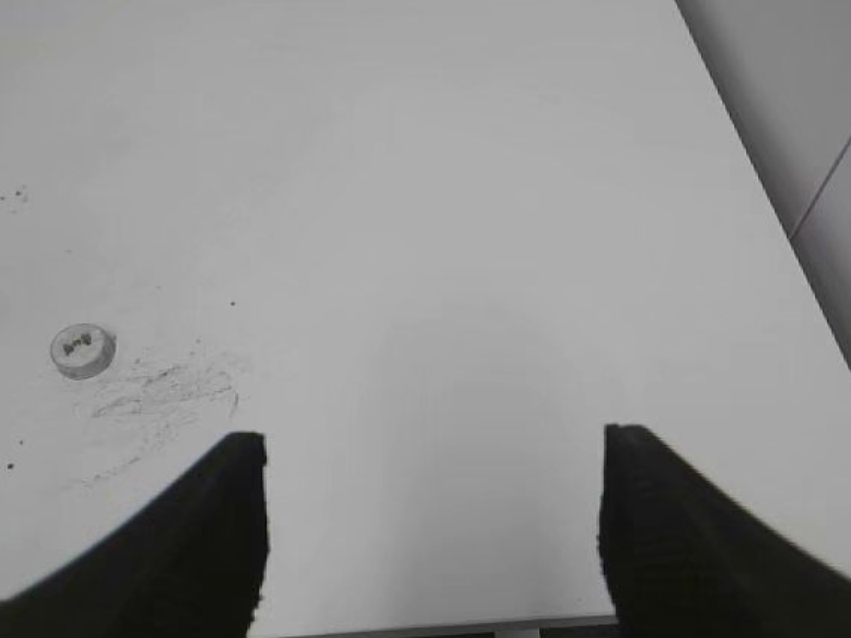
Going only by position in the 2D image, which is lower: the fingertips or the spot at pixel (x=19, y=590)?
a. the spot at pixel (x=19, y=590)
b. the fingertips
a
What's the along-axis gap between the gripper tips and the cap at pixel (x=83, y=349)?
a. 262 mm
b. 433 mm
a
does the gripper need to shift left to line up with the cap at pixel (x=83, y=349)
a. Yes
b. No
a
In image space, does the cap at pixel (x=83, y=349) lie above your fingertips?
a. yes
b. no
a
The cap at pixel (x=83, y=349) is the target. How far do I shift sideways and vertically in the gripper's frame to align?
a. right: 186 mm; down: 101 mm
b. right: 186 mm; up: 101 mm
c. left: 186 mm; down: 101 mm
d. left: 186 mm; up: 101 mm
c
